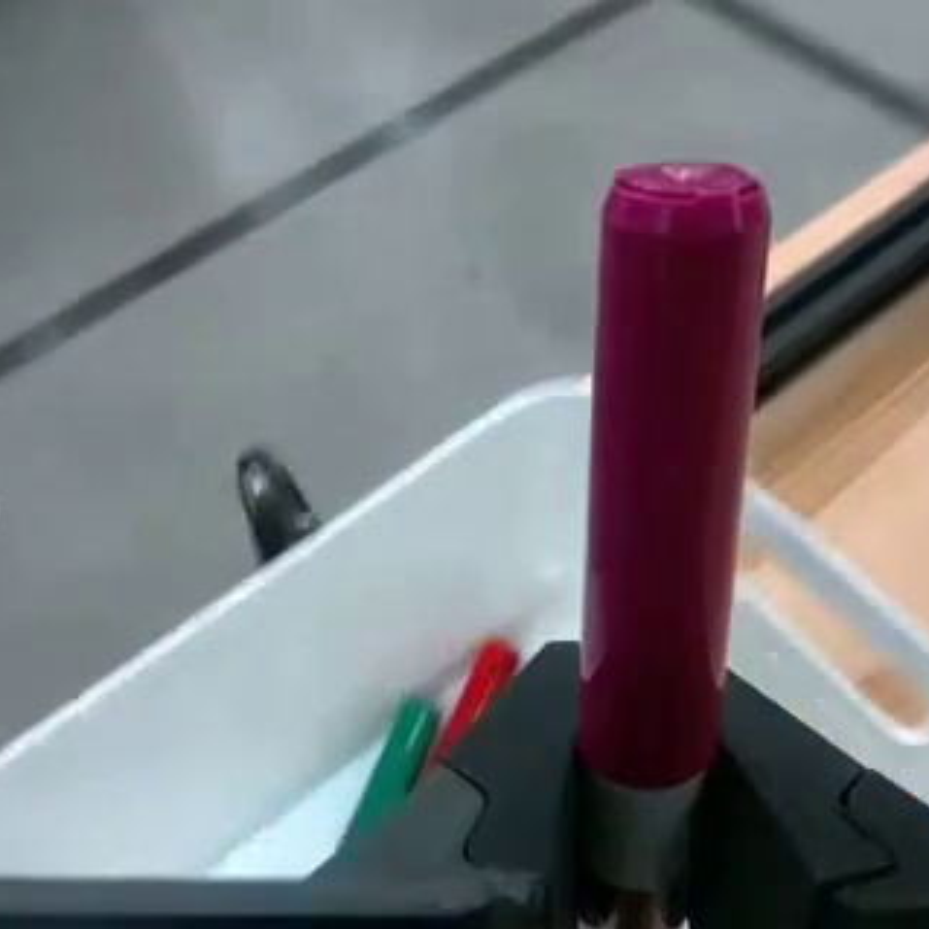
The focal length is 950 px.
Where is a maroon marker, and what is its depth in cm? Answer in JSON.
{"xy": [682, 208], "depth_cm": 5.8}
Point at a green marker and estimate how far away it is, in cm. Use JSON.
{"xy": [417, 717], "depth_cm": 23.2}
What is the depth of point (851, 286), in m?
0.286
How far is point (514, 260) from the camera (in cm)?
156.1
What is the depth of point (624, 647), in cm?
7.3
